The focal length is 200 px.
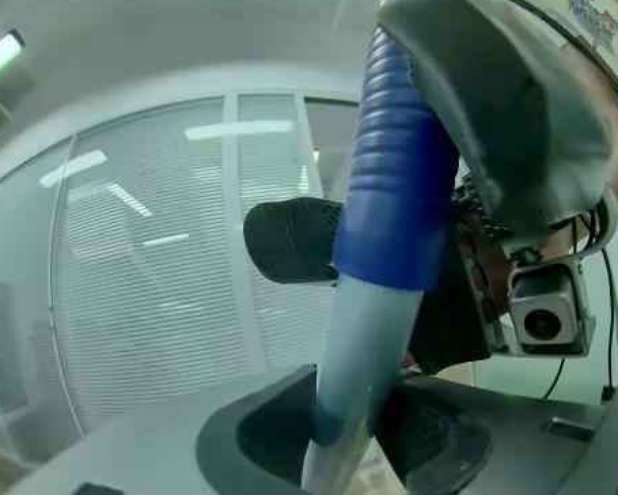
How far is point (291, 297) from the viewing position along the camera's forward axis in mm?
1011

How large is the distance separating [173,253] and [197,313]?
323 millimetres

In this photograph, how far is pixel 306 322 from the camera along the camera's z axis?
3.256 feet

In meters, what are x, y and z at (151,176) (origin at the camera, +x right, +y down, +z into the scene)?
(-0.910, -0.417, 1.031)

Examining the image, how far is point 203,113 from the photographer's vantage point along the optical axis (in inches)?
46.33

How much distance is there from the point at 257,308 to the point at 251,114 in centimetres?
119.1

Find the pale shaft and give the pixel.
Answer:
[349,365]

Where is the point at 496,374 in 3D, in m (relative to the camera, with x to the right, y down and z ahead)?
(1.320, 0.901, 0.942)

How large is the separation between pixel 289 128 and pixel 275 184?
43.1 centimetres

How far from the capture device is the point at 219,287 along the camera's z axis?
0.96 metres

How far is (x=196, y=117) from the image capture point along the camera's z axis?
1163 mm

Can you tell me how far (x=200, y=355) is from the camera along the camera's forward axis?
34.14 inches

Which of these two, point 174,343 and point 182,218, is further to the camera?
point 182,218

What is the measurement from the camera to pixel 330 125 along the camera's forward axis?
1.40 m

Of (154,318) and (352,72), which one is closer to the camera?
(154,318)

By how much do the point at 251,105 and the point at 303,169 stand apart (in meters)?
0.61

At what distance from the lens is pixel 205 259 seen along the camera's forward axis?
98.1cm
